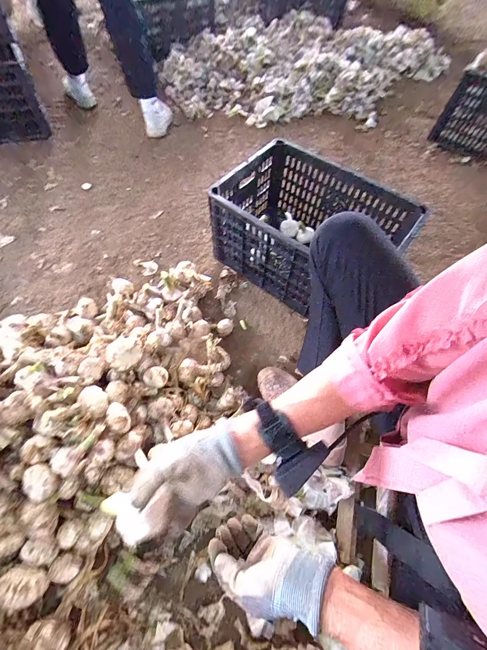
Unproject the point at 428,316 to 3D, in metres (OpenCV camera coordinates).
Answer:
(0.157, -0.007, 0.237)

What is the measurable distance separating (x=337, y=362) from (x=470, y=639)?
9.38 inches

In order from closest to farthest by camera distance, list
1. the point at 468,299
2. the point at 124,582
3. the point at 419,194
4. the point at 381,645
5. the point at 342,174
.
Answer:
the point at 468,299 < the point at 381,645 < the point at 124,582 < the point at 342,174 < the point at 419,194

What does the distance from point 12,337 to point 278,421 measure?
0.60 metres

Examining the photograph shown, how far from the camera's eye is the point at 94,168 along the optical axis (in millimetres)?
1086

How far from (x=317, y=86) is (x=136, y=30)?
32.41 inches

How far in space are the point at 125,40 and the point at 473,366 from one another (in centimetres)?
163.6

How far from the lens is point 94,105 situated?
1329mm

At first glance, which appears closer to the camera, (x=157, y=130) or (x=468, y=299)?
(x=468, y=299)

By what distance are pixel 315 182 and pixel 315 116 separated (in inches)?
32.62

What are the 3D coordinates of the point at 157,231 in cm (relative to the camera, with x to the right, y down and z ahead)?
(-28.2, -30.5, 91.4)

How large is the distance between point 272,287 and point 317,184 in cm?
31.6

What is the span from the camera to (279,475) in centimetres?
30.8

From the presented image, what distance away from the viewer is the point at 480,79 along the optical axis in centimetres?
95.6

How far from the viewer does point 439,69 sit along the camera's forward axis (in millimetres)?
1592

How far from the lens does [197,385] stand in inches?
23.95

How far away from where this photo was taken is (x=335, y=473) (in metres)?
0.56

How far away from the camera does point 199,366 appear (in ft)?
2.08

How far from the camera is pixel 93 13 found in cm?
137.4

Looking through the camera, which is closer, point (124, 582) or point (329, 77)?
point (124, 582)

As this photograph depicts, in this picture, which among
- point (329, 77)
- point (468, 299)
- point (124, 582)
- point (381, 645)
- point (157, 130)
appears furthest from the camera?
point (329, 77)

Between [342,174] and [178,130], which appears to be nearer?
[342,174]

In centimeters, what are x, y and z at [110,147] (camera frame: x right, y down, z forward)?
(-56.6, -75.7, 119.6)
